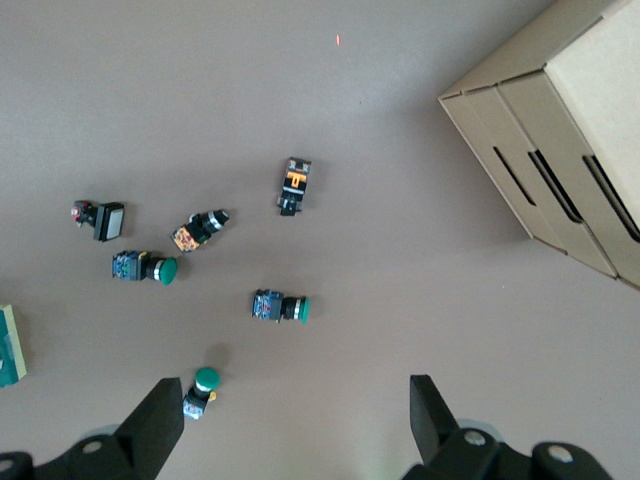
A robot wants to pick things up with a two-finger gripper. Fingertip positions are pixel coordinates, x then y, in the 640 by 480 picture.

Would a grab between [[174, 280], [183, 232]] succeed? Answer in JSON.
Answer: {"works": false, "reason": "slips"}

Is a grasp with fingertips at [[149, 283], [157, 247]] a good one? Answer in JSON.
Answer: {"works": true}

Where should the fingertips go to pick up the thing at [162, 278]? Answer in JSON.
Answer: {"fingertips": [[147, 282], [148, 245]]}

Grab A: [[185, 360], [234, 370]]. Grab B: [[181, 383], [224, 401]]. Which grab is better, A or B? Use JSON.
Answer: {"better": "B", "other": "misses"}

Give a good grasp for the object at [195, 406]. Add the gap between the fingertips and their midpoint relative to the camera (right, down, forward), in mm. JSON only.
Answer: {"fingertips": [[187, 381], [223, 396]], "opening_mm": 61, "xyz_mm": [-185, 232, 607]}

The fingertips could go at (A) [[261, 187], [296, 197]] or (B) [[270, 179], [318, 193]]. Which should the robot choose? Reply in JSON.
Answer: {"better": "B", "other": "finger_hits_object"}

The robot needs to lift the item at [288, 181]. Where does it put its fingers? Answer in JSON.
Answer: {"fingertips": [[276, 183], [312, 192]]}

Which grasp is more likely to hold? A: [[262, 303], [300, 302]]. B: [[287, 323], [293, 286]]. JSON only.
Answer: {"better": "B", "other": "too_narrow"}

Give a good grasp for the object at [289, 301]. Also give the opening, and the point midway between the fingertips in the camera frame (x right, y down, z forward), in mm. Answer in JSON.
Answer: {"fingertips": [[282, 280], [282, 323]], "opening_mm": 69, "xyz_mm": [-58, 90, 569]}

